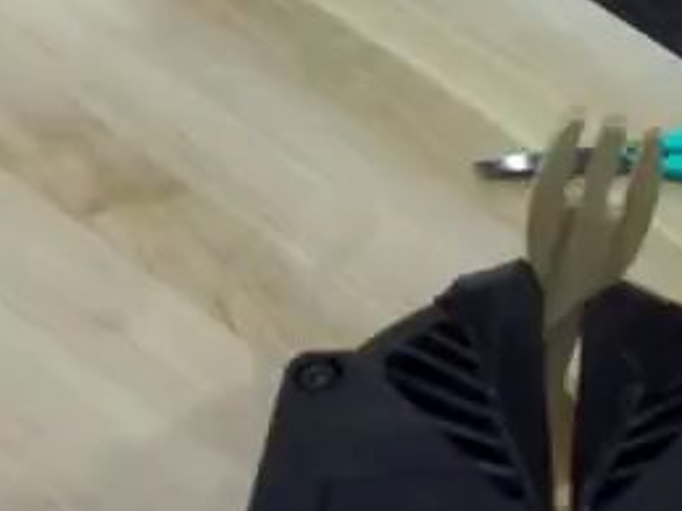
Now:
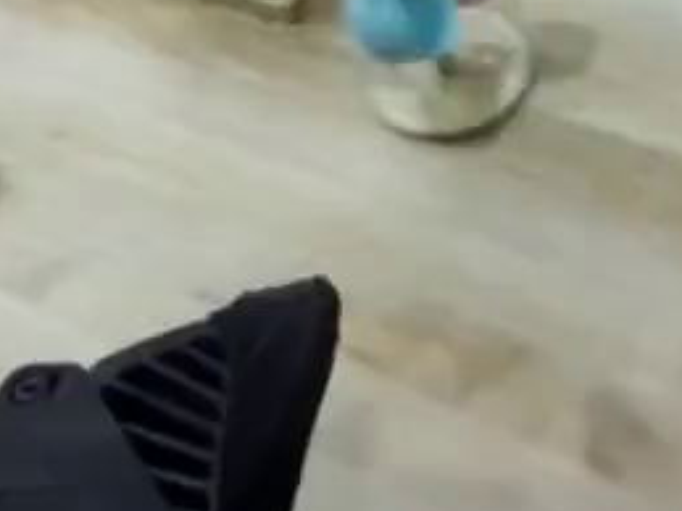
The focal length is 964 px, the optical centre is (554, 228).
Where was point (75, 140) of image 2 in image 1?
out of view
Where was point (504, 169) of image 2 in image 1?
[212, 14]
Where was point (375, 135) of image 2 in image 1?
out of view
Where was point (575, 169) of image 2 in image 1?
[286, 38]
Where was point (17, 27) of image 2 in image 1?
out of view
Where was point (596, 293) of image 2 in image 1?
[273, 155]
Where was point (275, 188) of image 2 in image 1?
out of view
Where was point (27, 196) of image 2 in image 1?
out of view
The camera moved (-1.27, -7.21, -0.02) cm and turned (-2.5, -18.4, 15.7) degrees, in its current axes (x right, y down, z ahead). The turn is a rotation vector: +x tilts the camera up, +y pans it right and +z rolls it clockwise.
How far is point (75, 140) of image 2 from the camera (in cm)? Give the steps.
Same point in image 1: out of view, so can't triangulate
Estimated depth ≈ 58.9 cm
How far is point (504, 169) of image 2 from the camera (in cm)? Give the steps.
Same point in image 1: (212, 14)
Lens distortion: small
Without the rotation = (212, 14) rotated by (2.5, 18.4, -15.7) degrees = (483, 40)
Parallax in y = 40 − 169 = -129 px
Pixels from centre = 40 − 228 = -188 px
Depth = (focal length × move down − pixels from centre × move ahead) / parallax = (964 × (-7.21) − (-188) × (-0.02)) / (-129) = (-6950.44 − 3.76) / (-129) = -6954.2 / (-129) = 53.9 cm
